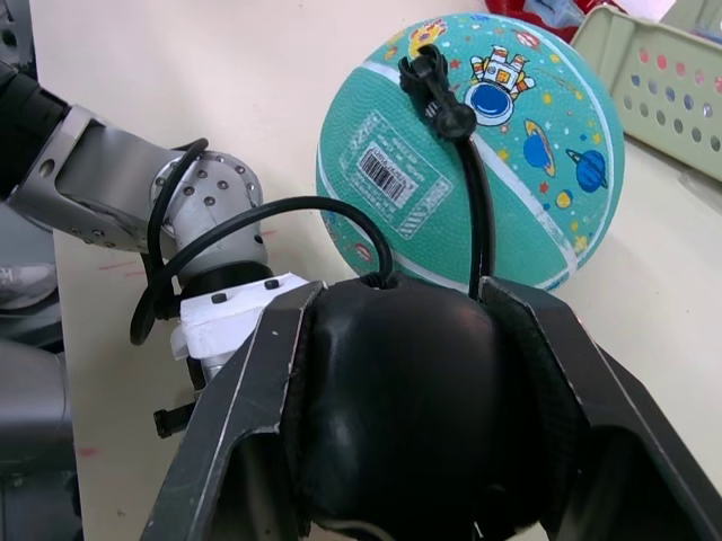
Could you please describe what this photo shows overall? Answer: A teal ball decorated with space-themed pictures, including an astronaut and planets, rests on a pale tabletop. Black gripper parts and a cable fill the lower part of the view, with a silver robot arm on the left. A light green basket with holes in its side is partly visible at the upper right.
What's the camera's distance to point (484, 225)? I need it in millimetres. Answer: 159
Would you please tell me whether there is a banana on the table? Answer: No, there is no banana in view.
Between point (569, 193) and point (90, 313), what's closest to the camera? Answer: point (569, 193)
